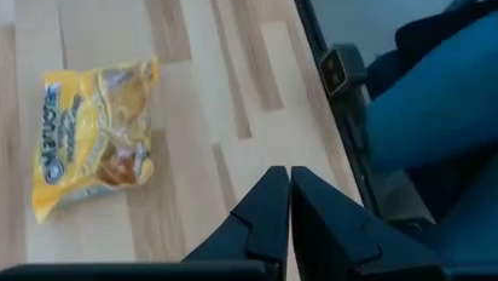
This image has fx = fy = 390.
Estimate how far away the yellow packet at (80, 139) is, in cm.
35.5
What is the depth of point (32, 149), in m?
0.366
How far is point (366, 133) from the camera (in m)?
0.427
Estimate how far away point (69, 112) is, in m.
0.353
